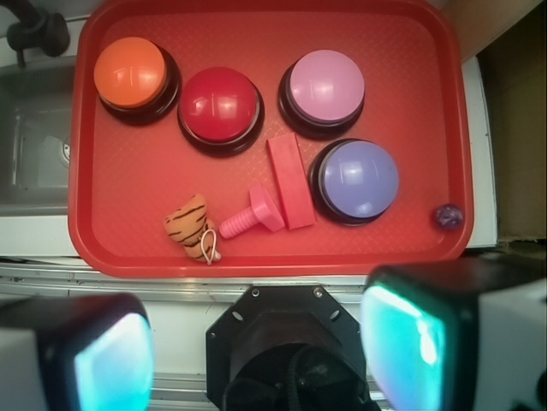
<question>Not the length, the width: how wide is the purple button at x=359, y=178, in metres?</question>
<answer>0.076 metres.</answer>
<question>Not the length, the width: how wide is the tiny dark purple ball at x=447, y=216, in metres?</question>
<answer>0.028 metres.</answer>
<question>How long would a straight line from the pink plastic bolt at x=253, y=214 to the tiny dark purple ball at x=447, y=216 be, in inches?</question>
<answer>7.7 inches.</answer>
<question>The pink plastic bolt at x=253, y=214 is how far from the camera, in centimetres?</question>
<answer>28.2 centimetres.</answer>
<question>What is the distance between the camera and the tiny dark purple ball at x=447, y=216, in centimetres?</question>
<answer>27.4 centimetres.</answer>
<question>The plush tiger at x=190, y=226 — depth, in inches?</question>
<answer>10.9 inches.</answer>
